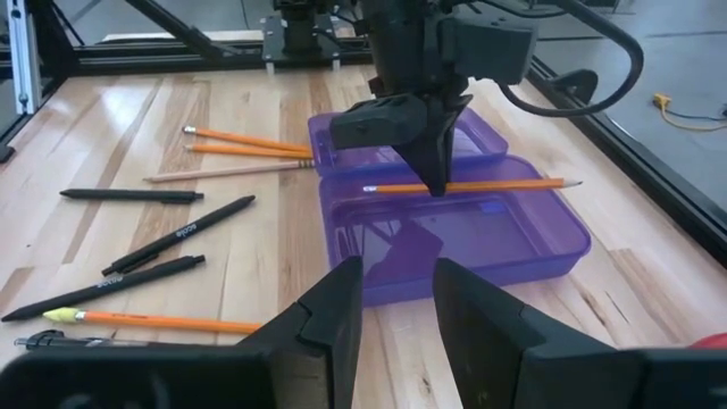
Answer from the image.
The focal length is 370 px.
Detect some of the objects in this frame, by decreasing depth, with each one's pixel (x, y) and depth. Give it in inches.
1. yellow cable connector: [660, 100]; 95.9 in
2. black pen: [165, 197]; 14.7 in
3. purple plastic pencil case: [503, 238]; 13.9 in
4. black pen: [150, 251]; 12.7 in

